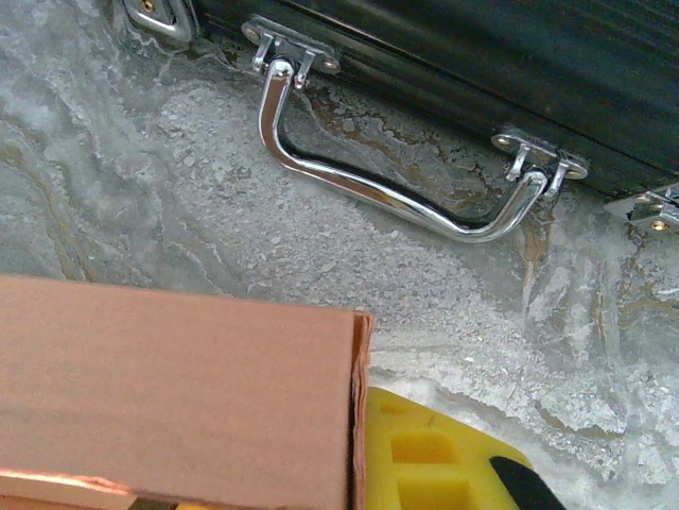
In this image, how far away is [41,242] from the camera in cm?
15.3

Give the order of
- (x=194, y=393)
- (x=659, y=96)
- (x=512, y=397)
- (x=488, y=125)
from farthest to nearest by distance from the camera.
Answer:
1. (x=512, y=397)
2. (x=488, y=125)
3. (x=659, y=96)
4. (x=194, y=393)

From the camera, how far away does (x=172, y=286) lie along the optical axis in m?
0.157

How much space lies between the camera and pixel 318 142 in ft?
0.550

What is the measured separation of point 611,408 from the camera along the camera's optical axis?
16.9 cm

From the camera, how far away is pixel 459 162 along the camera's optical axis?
17.3 cm

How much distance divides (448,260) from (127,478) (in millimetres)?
139

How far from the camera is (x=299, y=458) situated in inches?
2.16

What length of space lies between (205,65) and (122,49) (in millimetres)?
33

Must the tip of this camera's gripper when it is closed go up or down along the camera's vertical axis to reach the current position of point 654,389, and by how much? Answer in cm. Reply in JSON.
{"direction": "down", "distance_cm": 2.1}

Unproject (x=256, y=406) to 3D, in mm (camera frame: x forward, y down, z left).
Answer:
(59, 22, 12)

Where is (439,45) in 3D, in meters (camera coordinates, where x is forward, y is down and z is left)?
(0.119, -0.061, -0.029)

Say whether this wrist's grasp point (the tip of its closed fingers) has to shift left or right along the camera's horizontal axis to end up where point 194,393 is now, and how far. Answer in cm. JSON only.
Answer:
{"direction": "left", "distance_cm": 2.2}

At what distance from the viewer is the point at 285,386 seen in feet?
0.204

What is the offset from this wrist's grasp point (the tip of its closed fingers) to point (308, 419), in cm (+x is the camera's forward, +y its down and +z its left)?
(-3.5, -1.2, 0.6)

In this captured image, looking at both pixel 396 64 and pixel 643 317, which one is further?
pixel 643 317

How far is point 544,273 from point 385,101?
0.315ft

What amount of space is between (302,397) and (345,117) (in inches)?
5.27

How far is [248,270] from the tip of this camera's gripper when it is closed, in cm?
8.1

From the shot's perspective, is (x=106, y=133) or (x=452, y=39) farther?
(x=106, y=133)

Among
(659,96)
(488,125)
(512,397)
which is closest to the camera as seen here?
(659,96)

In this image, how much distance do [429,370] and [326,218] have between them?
7.2 centimetres

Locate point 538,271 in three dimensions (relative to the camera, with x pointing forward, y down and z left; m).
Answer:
(0.172, 0.007, -0.082)

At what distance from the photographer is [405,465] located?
0.200ft

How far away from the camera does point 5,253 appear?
0.151m

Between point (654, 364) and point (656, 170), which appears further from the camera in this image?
point (654, 364)

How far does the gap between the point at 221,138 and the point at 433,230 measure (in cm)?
9.1
